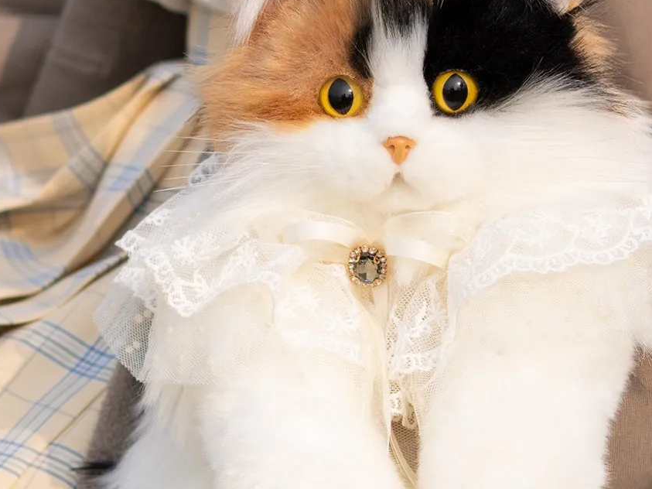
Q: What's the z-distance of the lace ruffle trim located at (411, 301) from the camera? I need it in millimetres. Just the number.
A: 946
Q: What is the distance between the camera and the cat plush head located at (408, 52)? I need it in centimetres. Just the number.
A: 92.2
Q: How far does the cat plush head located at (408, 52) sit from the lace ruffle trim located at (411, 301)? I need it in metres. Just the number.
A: 0.103
